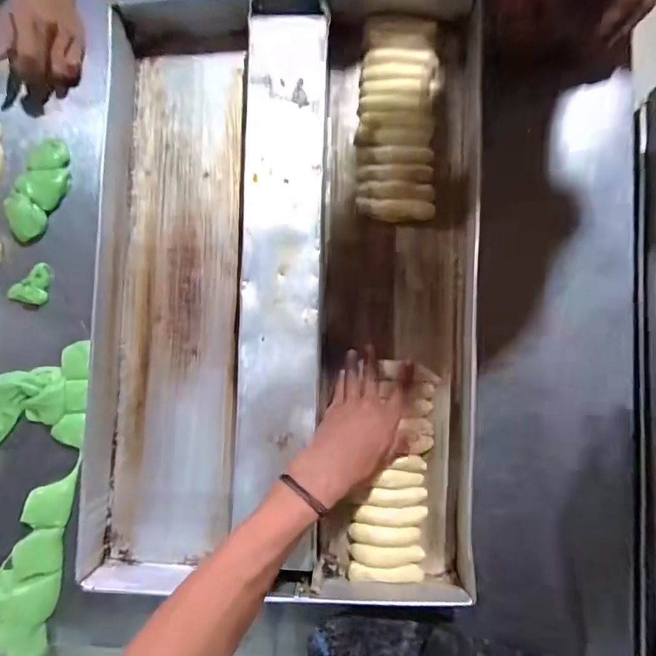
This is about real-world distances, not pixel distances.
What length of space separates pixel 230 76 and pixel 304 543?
58.6 cm

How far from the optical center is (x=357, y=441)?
1.405 feet

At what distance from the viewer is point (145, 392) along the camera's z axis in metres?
0.557

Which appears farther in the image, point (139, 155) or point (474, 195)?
point (139, 155)

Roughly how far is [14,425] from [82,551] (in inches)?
7.52

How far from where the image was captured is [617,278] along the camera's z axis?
1.838ft

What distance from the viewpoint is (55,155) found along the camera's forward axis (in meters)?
0.600

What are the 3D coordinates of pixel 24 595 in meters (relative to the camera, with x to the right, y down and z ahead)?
(-0.383, 0.337, 0.521)

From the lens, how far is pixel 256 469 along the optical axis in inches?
19.02

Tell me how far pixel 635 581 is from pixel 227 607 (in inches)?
19.32

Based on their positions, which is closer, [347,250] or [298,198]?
[298,198]

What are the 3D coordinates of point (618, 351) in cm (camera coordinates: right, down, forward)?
(34.8, 2.9, 55.6)

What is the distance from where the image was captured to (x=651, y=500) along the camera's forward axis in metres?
0.548

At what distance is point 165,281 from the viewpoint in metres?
0.572

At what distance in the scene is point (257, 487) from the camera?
479 millimetres

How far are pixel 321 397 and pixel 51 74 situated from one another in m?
0.554

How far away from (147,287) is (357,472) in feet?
1.182

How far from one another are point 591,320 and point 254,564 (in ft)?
1.563

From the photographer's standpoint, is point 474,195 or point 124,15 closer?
point 474,195

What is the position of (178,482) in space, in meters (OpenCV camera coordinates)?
(-0.190, 0.197, 0.543)

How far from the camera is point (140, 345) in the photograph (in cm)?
56.1
